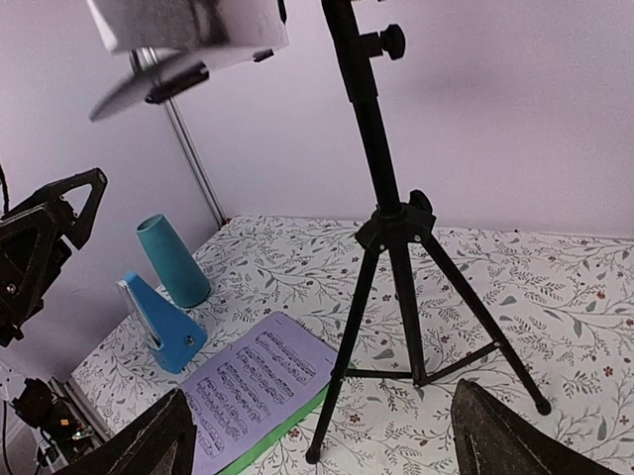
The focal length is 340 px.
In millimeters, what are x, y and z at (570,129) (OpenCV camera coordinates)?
(450, -191, 468)

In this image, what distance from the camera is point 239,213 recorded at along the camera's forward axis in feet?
3.52

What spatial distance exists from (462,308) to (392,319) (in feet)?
0.39

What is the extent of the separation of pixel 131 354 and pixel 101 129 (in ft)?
1.90

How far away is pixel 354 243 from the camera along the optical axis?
0.76 metres

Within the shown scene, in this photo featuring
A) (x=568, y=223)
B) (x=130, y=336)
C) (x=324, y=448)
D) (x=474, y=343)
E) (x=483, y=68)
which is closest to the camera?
(x=324, y=448)

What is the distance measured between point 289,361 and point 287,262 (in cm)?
28.7

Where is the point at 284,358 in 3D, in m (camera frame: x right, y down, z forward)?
(-0.057, 0.207, 0.540)

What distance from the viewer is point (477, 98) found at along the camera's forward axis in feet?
1.75

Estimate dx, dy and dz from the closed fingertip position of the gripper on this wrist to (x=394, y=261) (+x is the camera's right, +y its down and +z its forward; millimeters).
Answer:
(67, -29, 207)

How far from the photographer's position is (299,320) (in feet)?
2.00

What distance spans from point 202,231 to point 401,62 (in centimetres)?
80.2

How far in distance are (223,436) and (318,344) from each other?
21.8 centimetres

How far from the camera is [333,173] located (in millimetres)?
799

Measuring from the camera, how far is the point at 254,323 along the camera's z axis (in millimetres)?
636

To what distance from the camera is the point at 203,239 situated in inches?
42.23

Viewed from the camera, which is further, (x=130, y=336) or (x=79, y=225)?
(x=130, y=336)

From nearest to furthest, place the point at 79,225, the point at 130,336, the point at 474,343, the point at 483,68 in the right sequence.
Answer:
the point at 79,225 → the point at 474,343 → the point at 483,68 → the point at 130,336

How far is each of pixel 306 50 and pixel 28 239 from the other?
63.7 centimetres

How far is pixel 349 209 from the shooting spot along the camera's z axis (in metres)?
0.84

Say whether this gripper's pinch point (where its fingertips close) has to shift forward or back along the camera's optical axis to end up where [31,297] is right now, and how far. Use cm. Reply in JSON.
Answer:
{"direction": "forward", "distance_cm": 6.8}

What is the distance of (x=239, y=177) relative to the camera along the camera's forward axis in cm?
96.9

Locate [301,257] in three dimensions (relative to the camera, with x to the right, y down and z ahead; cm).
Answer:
(-4.0, 5.1, 77.6)

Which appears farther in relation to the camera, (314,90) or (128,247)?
(128,247)

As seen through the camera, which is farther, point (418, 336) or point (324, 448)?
point (324, 448)

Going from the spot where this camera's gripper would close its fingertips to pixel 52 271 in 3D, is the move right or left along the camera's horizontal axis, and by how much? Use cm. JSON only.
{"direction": "left", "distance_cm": 21.5}

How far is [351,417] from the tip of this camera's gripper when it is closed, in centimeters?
38.5
